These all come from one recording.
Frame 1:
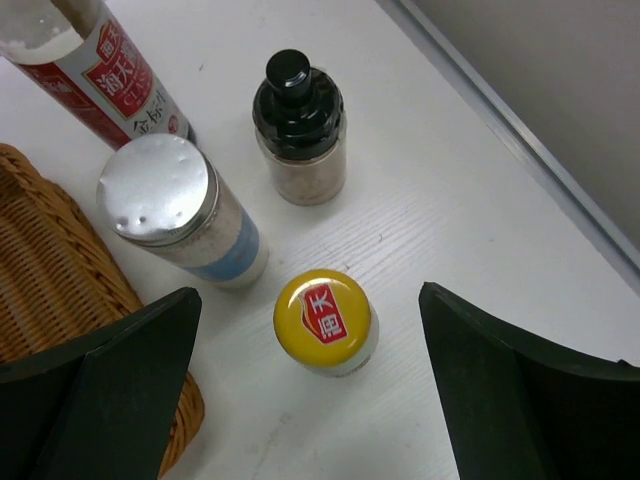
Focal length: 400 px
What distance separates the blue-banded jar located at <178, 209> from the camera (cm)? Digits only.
18.7

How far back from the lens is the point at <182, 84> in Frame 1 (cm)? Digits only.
38.3

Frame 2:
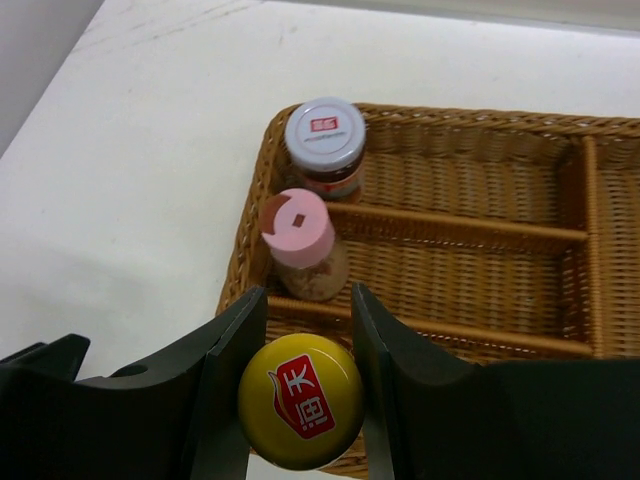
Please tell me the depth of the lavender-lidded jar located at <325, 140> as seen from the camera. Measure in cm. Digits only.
29.8

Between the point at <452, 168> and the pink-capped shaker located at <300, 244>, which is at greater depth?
point at <452, 168>

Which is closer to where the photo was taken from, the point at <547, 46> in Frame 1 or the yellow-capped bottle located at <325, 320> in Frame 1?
yellow-capped bottle located at <325, 320> in Frame 1

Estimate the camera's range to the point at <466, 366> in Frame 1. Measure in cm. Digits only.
10.0

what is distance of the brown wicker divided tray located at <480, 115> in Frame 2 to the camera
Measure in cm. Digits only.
33.6

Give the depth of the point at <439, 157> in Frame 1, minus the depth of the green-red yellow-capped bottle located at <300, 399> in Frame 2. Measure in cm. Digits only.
25.4

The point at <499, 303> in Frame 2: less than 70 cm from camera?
Yes.

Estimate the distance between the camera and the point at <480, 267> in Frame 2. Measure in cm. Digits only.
34.3

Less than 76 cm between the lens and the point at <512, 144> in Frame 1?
Yes.

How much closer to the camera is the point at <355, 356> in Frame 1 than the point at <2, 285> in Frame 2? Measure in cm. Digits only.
28.4

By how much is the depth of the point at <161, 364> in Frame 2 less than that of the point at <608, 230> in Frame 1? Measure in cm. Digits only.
25.2

